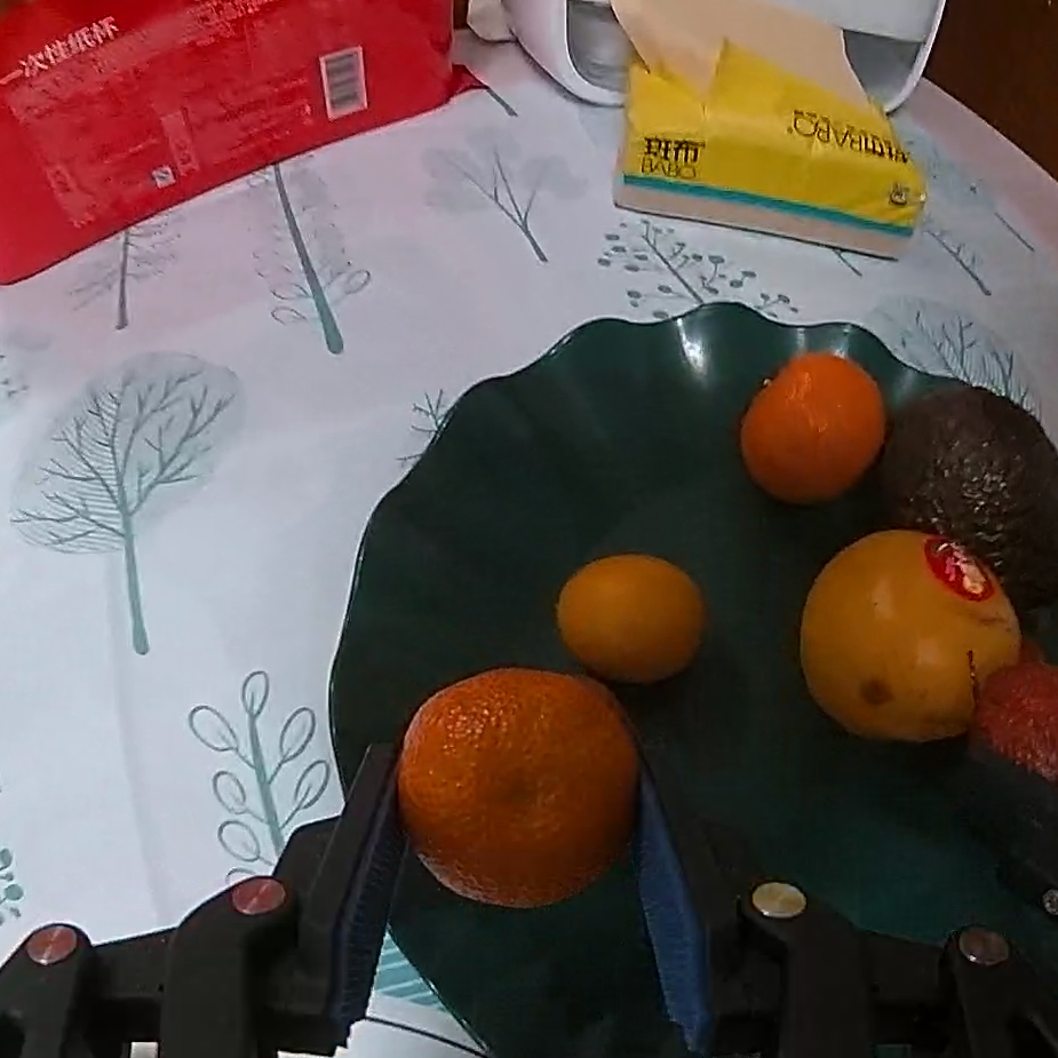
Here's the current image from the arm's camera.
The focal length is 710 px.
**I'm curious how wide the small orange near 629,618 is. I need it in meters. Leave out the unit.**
0.035

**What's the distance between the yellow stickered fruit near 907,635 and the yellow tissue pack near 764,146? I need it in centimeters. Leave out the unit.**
21.3

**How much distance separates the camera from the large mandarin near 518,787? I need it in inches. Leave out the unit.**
3.8

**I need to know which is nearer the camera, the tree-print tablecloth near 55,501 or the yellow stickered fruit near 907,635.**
yellow stickered fruit

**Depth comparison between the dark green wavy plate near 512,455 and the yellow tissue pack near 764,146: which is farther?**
yellow tissue pack

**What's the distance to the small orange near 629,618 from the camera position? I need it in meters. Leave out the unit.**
0.157

